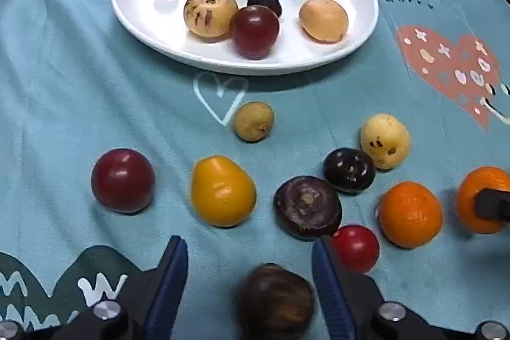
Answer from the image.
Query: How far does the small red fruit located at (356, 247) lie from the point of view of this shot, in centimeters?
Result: 19.0
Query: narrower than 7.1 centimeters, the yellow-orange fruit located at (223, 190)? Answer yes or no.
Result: Yes
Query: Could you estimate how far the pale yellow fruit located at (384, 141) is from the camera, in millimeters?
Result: 227
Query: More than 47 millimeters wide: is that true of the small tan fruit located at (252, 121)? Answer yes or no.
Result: No
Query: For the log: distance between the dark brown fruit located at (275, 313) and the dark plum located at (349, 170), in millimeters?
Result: 103
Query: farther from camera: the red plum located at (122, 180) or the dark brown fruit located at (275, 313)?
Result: red plum
